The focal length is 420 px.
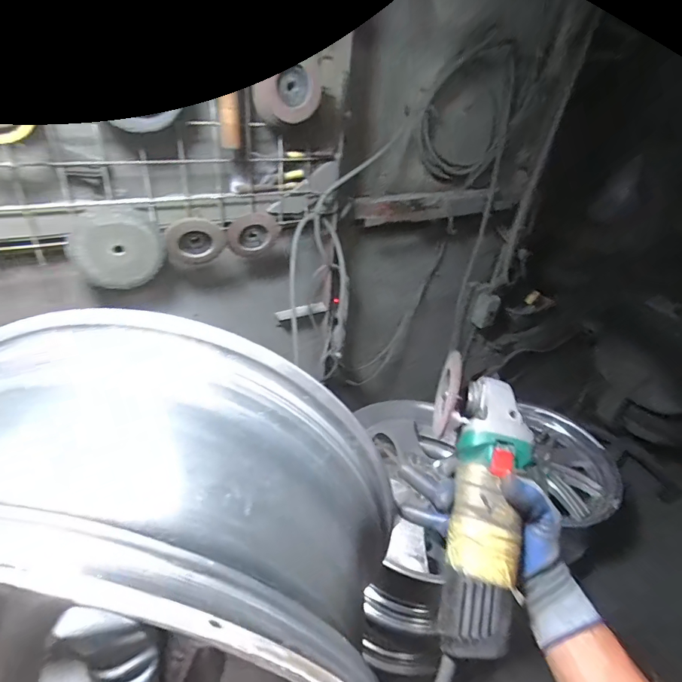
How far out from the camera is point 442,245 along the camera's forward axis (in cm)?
104.6

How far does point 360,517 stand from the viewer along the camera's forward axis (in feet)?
1.298

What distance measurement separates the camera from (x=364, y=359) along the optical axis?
1159 mm

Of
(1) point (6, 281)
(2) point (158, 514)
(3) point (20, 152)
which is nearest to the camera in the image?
(2) point (158, 514)

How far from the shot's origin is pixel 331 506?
1.202 feet

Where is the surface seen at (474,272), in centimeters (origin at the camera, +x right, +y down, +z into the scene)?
(36.4, -18.6, 114.4)

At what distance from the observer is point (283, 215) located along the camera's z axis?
2.399 ft

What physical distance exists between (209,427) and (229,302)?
1.736 ft

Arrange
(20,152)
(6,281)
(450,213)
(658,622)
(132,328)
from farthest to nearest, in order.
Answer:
1. (658,622)
2. (450,213)
3. (6,281)
4. (20,152)
5. (132,328)

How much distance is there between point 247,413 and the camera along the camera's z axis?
1.143 ft

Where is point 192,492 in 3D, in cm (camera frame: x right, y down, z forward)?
(-9.9, 10.1, 27.9)

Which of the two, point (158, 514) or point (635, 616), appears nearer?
point (158, 514)

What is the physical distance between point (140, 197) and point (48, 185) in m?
0.110

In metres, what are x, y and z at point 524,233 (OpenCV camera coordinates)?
(0.467, -0.273, 1.068)

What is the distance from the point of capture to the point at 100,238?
601 millimetres

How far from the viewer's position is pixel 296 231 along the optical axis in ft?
2.476

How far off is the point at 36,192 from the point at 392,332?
832 millimetres

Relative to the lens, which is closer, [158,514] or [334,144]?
[158,514]

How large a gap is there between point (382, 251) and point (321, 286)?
24.3 cm

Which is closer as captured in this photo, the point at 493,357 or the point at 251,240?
the point at 251,240

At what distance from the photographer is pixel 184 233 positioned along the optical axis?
64.7 cm

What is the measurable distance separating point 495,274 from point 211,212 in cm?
78.0
